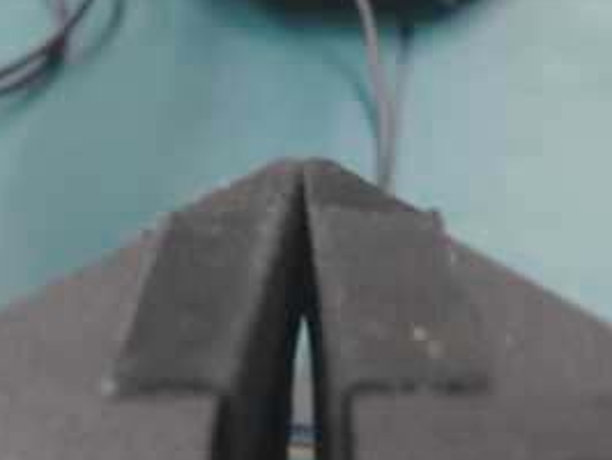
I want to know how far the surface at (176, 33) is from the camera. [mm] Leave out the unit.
860
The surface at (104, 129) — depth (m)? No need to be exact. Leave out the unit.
0.76
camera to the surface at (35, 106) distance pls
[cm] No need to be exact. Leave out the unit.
78
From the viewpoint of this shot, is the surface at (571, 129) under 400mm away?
no
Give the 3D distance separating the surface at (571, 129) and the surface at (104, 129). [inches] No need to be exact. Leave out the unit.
9
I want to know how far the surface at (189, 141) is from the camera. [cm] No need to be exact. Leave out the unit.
75
